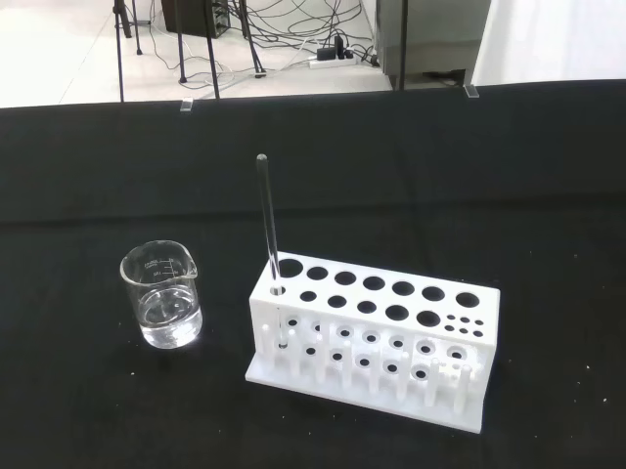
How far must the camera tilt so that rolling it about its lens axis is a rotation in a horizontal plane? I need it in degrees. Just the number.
49
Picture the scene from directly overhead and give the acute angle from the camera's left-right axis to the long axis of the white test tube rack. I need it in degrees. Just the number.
16
